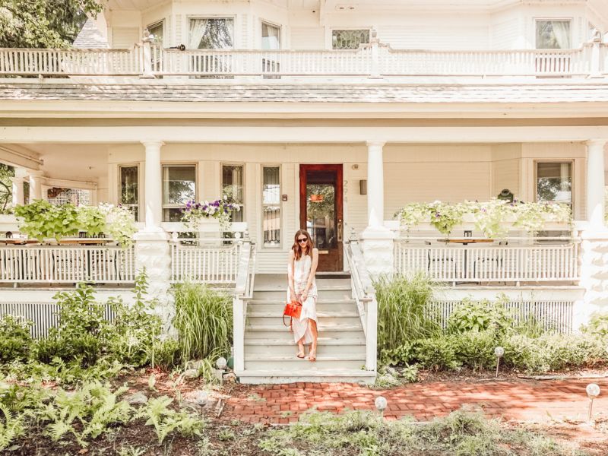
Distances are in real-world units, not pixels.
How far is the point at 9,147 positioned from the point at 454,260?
9.95 metres

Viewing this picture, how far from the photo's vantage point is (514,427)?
16.2 feet

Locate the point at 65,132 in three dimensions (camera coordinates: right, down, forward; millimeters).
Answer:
(-4138, -1656, 8164)

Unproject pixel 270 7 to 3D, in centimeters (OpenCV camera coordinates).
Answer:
(-74, -492, 1048)

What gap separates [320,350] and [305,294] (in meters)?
0.93

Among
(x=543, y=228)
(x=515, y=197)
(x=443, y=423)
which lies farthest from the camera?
(x=515, y=197)

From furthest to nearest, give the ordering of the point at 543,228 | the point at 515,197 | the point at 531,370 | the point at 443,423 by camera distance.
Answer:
the point at 515,197 > the point at 543,228 > the point at 531,370 > the point at 443,423

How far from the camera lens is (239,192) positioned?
35.3 feet

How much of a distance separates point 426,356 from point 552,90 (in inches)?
213

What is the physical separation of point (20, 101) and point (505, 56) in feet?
28.6

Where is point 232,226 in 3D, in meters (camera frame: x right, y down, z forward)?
(-1.29, -0.02, 8.52)

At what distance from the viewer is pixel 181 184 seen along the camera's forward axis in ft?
34.4

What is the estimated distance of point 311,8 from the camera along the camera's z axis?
35.3 feet

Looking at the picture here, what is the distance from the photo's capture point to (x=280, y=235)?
10852 mm

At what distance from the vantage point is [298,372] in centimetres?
659

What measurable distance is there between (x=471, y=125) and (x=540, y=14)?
428 cm

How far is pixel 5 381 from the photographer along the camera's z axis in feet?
20.7

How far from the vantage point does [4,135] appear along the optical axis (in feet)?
26.5

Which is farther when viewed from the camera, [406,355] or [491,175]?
[491,175]

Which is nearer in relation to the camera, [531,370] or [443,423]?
[443,423]

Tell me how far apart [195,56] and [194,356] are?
19.3 feet

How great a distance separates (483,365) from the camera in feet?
23.0

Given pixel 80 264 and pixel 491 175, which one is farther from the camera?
pixel 491 175
